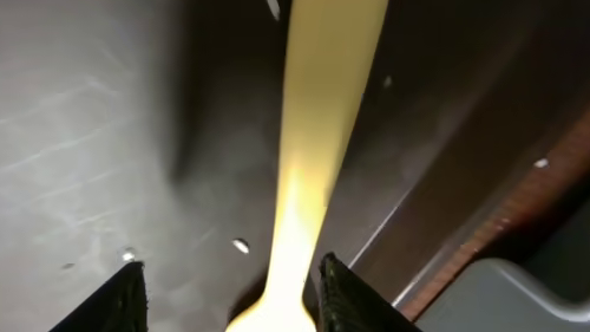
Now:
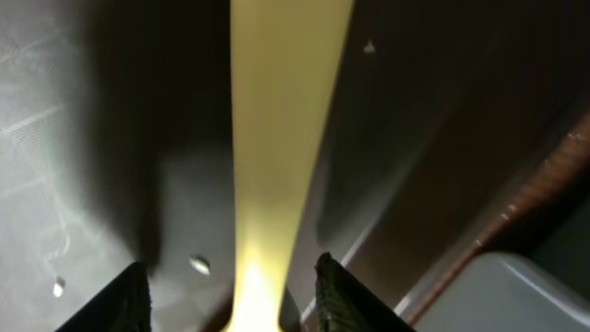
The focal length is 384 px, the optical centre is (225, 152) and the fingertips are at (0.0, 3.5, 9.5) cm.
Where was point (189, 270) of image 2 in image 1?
[232, 250]
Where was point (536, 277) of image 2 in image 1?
[527, 282]
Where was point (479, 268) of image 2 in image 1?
[476, 272]
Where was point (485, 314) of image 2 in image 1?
[479, 311]
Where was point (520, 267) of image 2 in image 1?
[514, 273]
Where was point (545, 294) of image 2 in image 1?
[535, 298]
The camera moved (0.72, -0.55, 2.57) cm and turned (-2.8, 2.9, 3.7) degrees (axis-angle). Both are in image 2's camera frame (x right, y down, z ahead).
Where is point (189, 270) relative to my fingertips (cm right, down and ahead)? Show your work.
Same point in image 1: (232, 250)
Lens distortion: small
Corrected for the turn = (232, 250) rotated by (2.8, -2.9, -3.7) degrees = (218, 230)
Disparity in y = 230 − 270 = -40 px
Pixels from centre = 230 − 152 = 78 px
Depth = (focal length × move down − pixels from centre × move ahead) ÷ disparity = (384 × (-0.55) − 78 × 2.57) ÷ (-40) = (-211.2 − 200.46) ÷ (-40) = -411.66 ÷ (-40) = 10.3 cm
Right of the camera = (x − centre x) × depth ÷ focal length = (189 − 225) × 10.3 ÷ 384 = -1.0 cm
Down from the camera = (y − centre y) × depth ÷ focal length = (270 − 152) × 10.3 ÷ 384 = 3.2 cm
From the fingertips = (right, down, depth) − fingertips = (-1.0, 3.2, 10.3) − (0.0, 3.5, 9.5) = (-1.0, -0.3, 0.8) cm
Is that point where the fingertips would close? maybe
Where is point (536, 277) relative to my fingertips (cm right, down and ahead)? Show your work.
Same point in image 1: (527, 282)
Lens distortion: small
Corrected for the turn = (527, 282) rotated by (2.8, -2.9, -3.7) degrees = (500, 239)
Disparity in y = 239 − 277 = -38 px
Pixels from centre = 239 − 152 = 87 px
Depth = (focal length × move down − pixels from centre × move ahead) ÷ disparity = (384 × (-0.55) − 87 × 2.57) ÷ (-38) = (-211.2 − 223.59) ÷ (-38) = -434.79 ÷ (-38) = 11.4 cm
Right of the camera = (x − centre x) × depth ÷ focal length = (536 − 225) × 11.4 ÷ 384 = 9.2 cm
Down from the camera = (y − centre y) × depth ÷ focal length = (277 − 152) × 11.4 ÷ 384 = 3.7 cm
From the fingertips = (right, down, depth) − fingertips = (9.2, 3.7, 11.4) − (0.0, 3.5, 9.5) = (9.2, 0.2, 1.9) cm
Is that point where the fingertips would close? no
